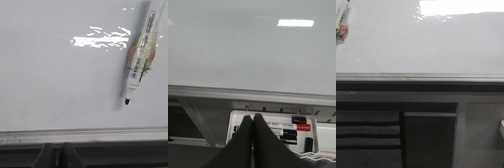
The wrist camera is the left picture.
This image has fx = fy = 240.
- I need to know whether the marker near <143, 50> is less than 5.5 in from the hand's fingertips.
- no
